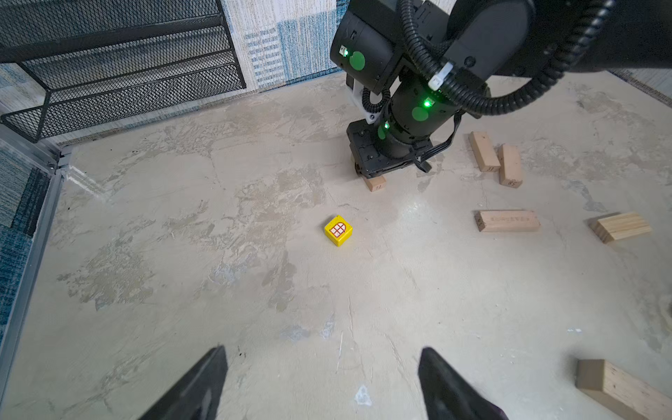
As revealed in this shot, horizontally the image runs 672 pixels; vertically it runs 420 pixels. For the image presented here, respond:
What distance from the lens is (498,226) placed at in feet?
1.070

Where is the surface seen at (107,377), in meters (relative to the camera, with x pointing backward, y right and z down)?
(-0.267, -0.243, 0.187)

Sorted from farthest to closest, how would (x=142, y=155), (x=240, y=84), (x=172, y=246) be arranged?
(x=142, y=155)
(x=240, y=84)
(x=172, y=246)

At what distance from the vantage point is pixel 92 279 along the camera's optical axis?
0.325m

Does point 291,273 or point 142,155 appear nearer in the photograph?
point 291,273

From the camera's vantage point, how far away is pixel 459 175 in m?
0.388

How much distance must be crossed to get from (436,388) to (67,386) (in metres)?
0.398

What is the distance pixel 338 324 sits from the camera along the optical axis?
11.20 inches

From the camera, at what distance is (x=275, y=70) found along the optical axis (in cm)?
53.2

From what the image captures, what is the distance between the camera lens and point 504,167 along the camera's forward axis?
1.232 feet

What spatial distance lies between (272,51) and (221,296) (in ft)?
1.513

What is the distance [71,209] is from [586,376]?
2.345ft

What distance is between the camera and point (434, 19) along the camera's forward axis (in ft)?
0.620

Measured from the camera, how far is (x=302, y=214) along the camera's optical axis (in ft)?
1.189

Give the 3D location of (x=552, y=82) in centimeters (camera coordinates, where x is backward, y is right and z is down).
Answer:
(-14.0, 13.7, -6.6)

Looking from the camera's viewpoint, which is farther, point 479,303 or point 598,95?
point 598,95

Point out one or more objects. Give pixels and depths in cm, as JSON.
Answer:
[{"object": "yellow cube", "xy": [338, 230], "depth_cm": 32.4}]

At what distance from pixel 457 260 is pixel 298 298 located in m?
0.218
